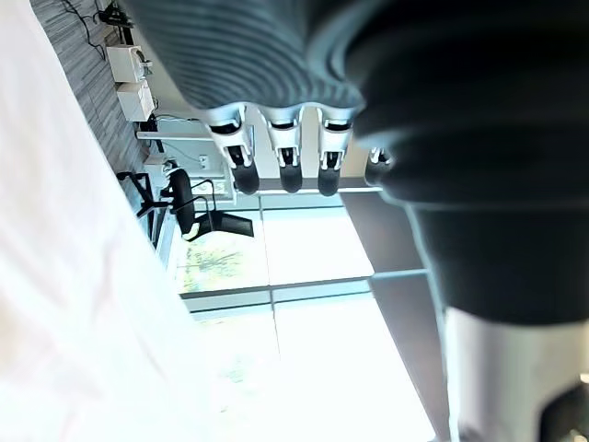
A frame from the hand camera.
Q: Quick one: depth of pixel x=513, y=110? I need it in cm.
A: 4.8 centimeters
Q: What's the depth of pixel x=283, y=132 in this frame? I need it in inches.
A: 5.7 inches
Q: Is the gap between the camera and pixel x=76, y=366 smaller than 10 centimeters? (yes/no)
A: No
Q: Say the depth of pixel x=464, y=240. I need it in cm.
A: 6.1 centimeters
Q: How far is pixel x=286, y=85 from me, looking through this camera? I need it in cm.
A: 7.6 centimeters
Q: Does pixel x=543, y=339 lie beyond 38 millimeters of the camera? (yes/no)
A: Yes
